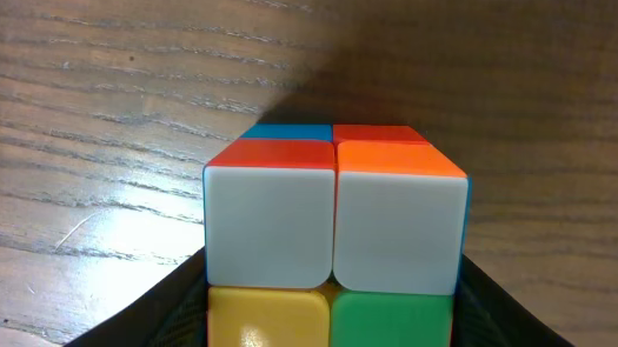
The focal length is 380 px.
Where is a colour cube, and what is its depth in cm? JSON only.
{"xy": [337, 200], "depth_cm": 7.2}
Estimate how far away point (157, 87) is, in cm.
11.8
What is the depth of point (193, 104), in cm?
11.9
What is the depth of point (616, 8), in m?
0.114
